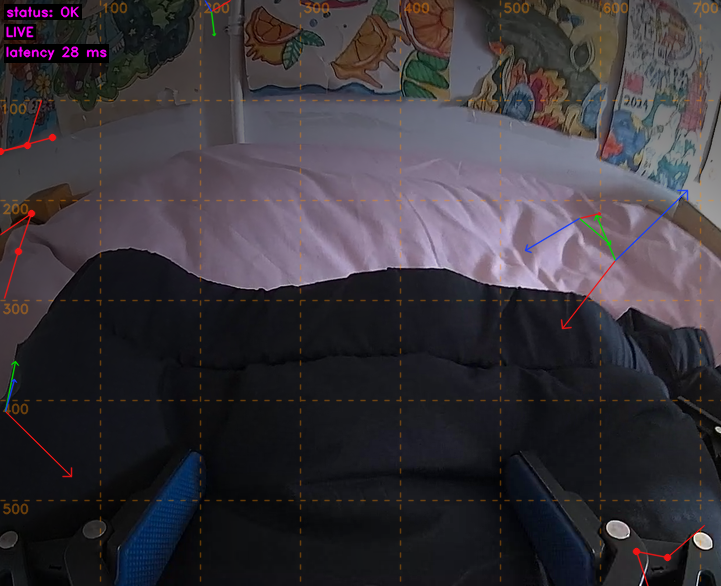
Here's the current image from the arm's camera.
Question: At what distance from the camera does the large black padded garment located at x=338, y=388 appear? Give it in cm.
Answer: 11.4 cm

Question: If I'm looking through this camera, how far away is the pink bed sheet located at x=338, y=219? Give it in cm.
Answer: 27.6 cm

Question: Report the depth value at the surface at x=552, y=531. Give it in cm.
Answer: 6.8 cm

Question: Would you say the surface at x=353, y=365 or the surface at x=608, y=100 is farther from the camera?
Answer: The surface at x=608, y=100

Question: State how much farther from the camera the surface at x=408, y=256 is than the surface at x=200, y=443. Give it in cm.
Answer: 16.4 cm

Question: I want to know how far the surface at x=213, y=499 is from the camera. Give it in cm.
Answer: 9.5 cm

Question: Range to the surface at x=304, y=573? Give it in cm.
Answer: 7.4 cm

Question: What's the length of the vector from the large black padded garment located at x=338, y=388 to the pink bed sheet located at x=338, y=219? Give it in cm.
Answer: 18.5 cm

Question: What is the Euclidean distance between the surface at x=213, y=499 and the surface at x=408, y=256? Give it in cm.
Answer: 21.3 cm

